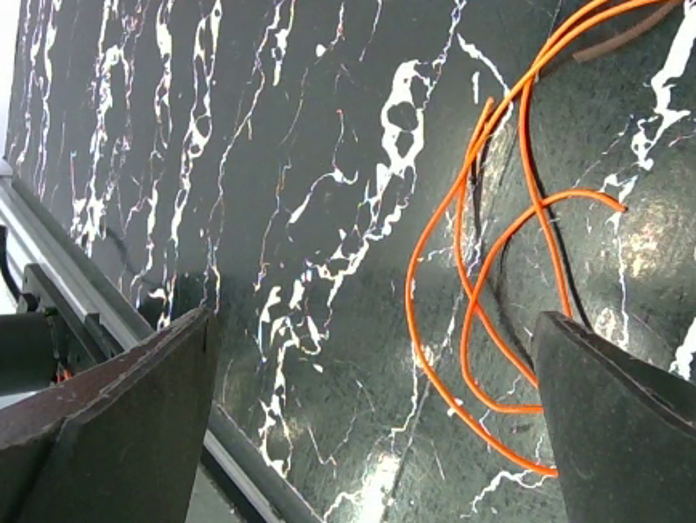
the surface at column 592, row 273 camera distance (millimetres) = 186
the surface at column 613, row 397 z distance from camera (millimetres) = 98
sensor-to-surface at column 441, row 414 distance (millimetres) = 232
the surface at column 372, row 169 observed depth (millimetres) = 255
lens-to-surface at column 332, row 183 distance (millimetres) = 275
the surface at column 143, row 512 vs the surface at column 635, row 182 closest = surface at column 143, row 512
